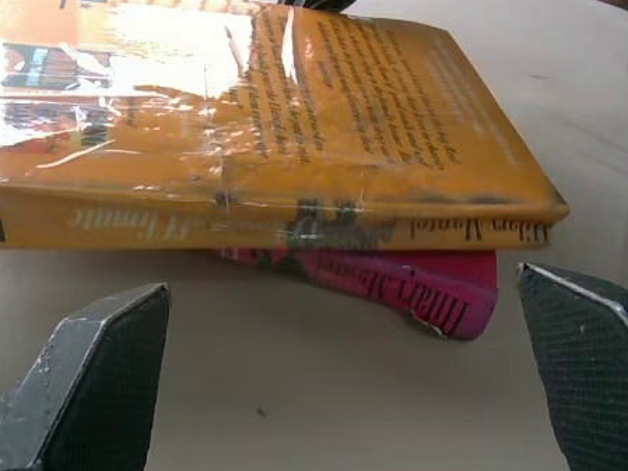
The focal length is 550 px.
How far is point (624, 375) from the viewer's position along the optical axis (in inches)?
2.80

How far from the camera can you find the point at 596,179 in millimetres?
334

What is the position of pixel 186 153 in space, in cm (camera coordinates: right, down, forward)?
(-4.0, -2.6, 17.2)

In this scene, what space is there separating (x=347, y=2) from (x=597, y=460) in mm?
279

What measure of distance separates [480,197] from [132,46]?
0.143m

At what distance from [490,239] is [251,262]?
0.295ft

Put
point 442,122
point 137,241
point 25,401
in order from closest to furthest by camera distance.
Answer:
point 25,401, point 137,241, point 442,122

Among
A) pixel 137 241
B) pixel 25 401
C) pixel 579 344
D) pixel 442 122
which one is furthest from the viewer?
pixel 442 122

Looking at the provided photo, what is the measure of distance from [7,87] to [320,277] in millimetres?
127

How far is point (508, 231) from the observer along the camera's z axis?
19.9cm

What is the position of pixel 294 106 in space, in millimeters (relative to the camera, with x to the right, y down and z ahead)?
(-7, -48, 207)

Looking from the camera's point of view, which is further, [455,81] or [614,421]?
[455,81]

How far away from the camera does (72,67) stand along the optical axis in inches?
7.69

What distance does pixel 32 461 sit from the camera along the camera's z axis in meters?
0.054

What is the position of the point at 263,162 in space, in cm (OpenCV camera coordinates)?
(-1.6, -2.3, 17.8)

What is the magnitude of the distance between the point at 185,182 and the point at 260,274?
0.064m

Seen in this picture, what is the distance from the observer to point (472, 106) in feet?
0.793

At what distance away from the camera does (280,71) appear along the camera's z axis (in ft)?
0.742

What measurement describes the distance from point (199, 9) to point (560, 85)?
29.8 centimetres

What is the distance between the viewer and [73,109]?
17.6 centimetres

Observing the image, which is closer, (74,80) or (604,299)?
(604,299)

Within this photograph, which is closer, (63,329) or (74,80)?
(63,329)

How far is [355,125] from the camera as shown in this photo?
8.24 inches
